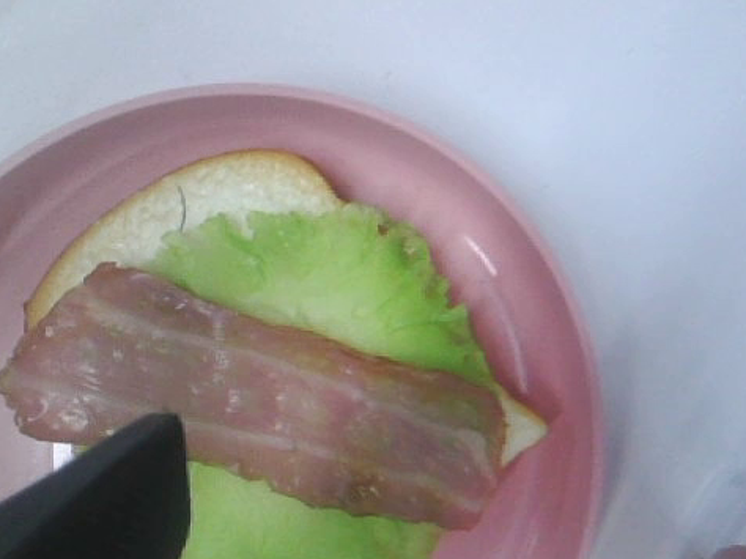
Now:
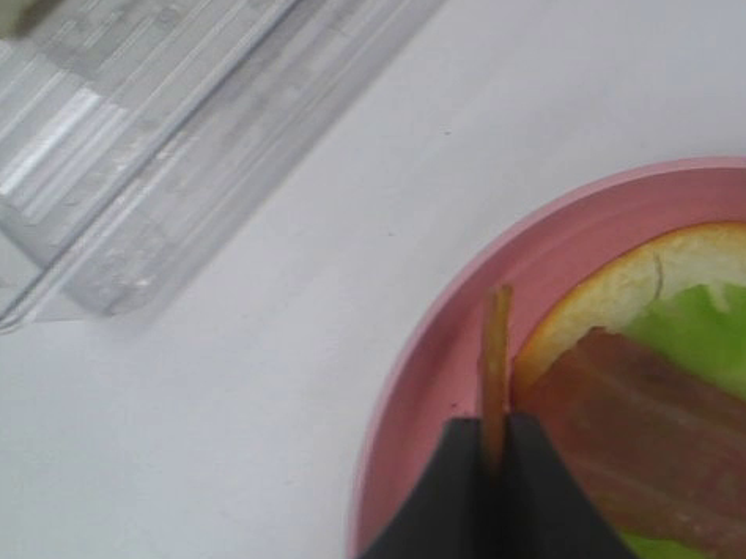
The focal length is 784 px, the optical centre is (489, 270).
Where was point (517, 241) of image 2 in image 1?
[15, 179]
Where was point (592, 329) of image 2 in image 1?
[101, 265]
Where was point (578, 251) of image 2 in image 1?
[104, 188]
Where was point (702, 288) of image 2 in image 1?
[225, 217]
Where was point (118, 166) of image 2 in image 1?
out of view
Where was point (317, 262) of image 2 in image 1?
out of view
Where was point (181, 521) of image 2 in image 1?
out of view
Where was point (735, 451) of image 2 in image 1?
[253, 369]
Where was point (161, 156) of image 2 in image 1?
out of view
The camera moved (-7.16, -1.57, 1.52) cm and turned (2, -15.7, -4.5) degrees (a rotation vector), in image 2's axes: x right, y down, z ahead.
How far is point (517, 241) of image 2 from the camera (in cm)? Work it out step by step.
Same point in image 1: (15, 179)
Lens distortion: small
With the camera's turn undone = (15, 179) rotated by (-2, 15.7, 4.5) degrees = (279, 191)
Disparity in x = 279 - 517 = -238 px
Pixels from centre = 279 - 489 = -210 px
Depth = (focal length · move right - pixels from centre · move ahead) / disparity = (784 · (-7.16) - (-210) · 1.52) / (-238) = (-5613.44 - (-319.2)) / (-238) = -5294.24 / (-238) = 22.2 cm
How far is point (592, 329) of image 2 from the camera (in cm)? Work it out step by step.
Same point in image 1: (101, 265)
Lens distortion: small
With the camera's turn undone = (101, 265) rotated by (-2, 15.7, 4.5) degrees = (342, 272)
Disparity in x = 342 - 592 = -250 px
Pixels from centre = 342 - 489 = -147 px
Depth = (focal length · move right - pixels from centre · move ahead) / disparity = (784 · (-7.16) - (-147) · 1.52) / (-250) = (-5613.44 - (-223.44)) / (-250) = -5390 / (-250) = 21.6 cm
